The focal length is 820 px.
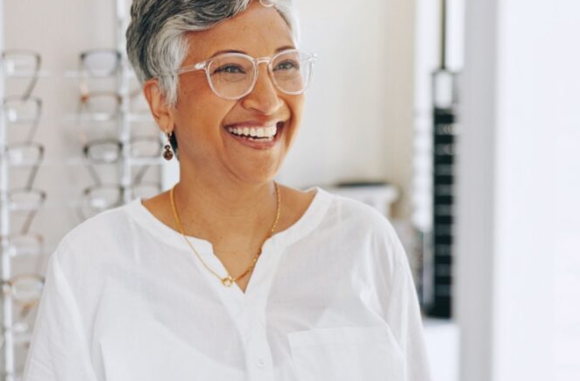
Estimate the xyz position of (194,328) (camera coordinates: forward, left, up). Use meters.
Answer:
(1.09, 0.13, -0.19)

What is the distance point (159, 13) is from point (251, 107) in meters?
0.18

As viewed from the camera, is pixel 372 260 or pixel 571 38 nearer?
pixel 372 260

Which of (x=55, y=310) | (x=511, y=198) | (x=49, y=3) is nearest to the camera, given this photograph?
(x=55, y=310)

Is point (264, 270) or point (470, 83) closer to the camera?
point (264, 270)

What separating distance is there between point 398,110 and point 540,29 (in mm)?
2270

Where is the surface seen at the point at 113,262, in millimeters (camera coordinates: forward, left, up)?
(1112, 243, -99)

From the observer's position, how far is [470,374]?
145cm

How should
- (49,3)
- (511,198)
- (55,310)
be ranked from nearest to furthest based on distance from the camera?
(55,310)
(511,198)
(49,3)

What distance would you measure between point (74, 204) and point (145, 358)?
2.83ft

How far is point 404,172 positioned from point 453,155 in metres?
0.68

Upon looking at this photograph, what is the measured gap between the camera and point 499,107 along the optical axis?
1389 mm

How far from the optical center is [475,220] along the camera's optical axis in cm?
143

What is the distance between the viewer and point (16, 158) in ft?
5.78

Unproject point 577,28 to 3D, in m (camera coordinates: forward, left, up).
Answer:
(1.45, -0.49, 0.28)

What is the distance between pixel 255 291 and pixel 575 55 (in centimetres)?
73

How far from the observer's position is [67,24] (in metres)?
1.86

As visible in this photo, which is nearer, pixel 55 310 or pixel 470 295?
pixel 55 310

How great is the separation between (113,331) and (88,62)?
910 mm

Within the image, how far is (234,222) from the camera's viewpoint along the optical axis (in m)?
1.17

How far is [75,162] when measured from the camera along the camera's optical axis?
1.83 metres

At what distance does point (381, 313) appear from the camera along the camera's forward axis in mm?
1169

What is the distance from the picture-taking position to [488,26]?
54.6 inches
